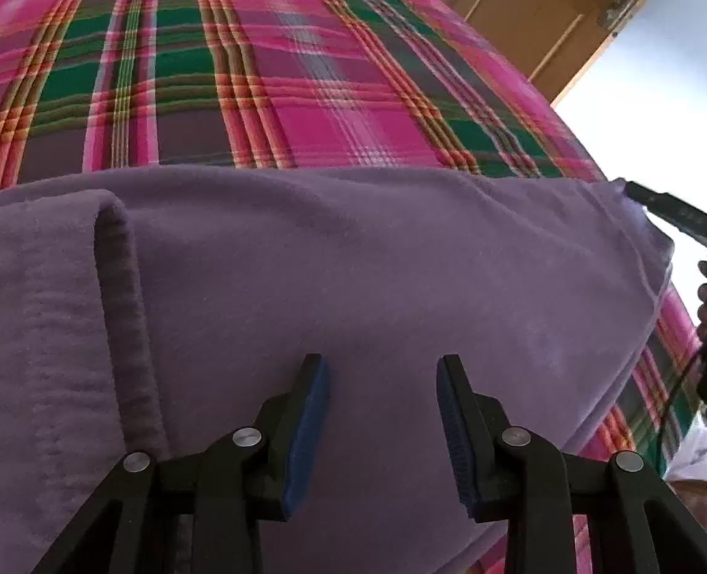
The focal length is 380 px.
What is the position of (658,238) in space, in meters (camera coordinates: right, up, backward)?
(0.302, 0.045, -0.285)

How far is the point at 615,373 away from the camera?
0.178 metres

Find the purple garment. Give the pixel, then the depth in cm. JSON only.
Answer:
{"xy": [359, 287], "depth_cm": 14.4}

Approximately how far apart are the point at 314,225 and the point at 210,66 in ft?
0.446

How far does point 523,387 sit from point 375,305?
0.075m

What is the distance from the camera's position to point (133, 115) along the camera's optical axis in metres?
0.152

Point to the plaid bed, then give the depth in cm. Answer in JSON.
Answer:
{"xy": [205, 59], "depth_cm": 19.0}

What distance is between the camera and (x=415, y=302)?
148mm

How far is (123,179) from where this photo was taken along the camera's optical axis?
4.77 inches

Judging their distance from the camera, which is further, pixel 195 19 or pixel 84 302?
pixel 195 19

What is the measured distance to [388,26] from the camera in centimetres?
30.9

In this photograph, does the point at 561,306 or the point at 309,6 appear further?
the point at 309,6

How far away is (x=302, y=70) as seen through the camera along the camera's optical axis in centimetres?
21.5

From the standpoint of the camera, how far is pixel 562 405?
0.153 metres

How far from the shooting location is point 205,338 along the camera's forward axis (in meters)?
0.115

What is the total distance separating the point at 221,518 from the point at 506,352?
0.133 metres

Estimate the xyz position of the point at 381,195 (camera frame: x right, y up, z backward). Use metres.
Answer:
(0.012, 0.041, -0.167)

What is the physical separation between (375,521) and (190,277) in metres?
0.100

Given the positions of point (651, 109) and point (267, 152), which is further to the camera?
point (651, 109)
